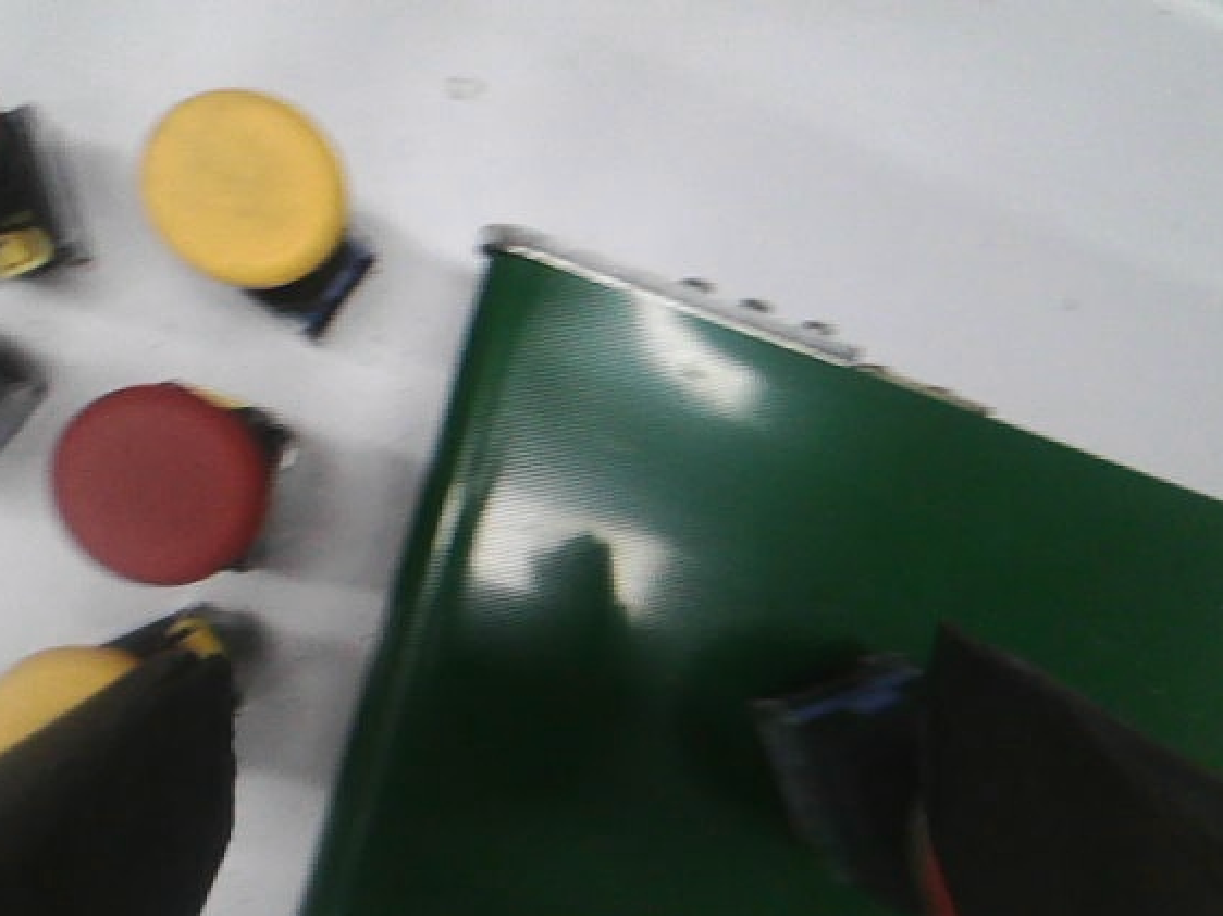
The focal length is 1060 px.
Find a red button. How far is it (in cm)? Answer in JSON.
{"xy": [159, 477], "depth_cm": 19.9}
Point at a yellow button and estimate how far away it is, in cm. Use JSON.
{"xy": [242, 175], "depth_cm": 20.3}
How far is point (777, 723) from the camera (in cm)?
21.1
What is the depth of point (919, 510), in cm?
23.0
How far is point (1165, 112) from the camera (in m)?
0.319
